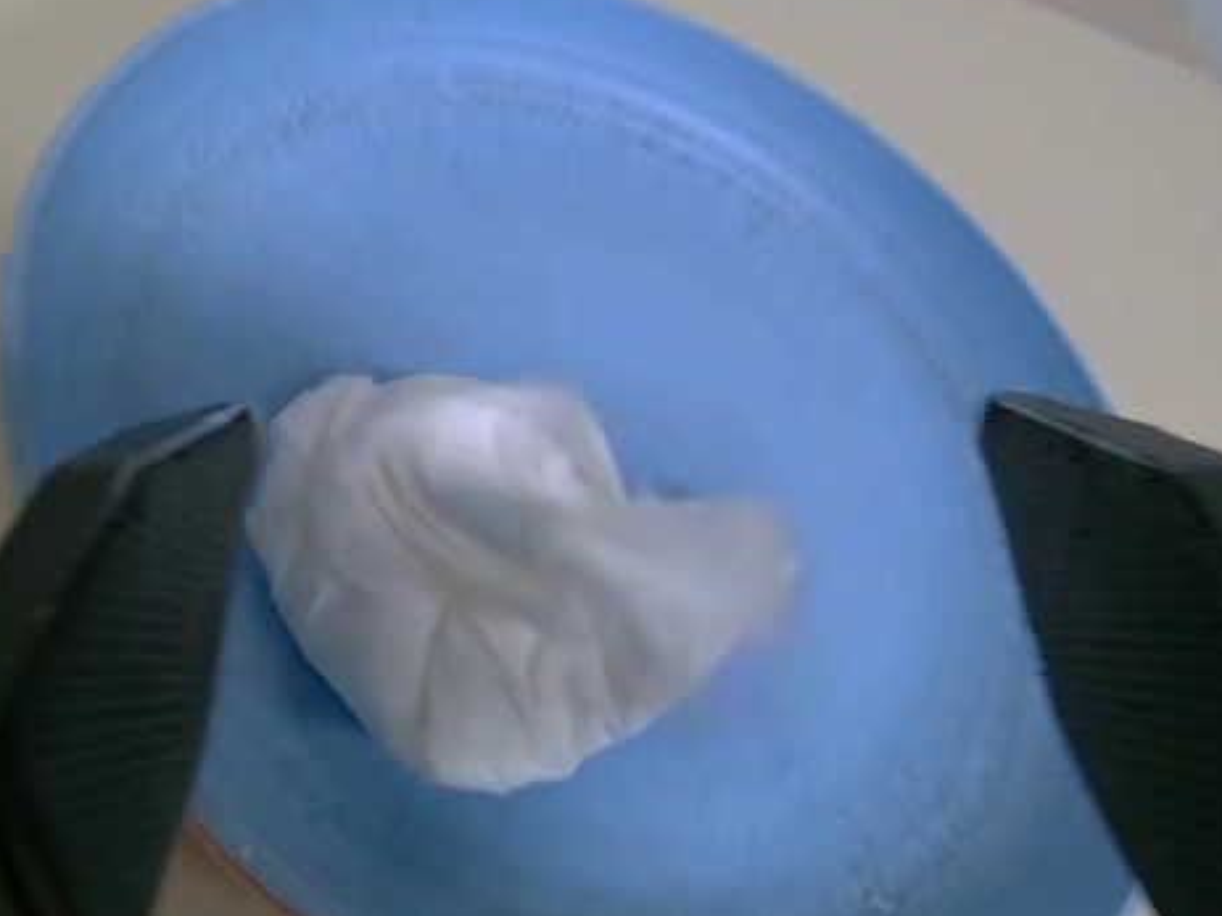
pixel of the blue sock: no blue sock in this image
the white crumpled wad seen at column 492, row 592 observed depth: 0.139 m
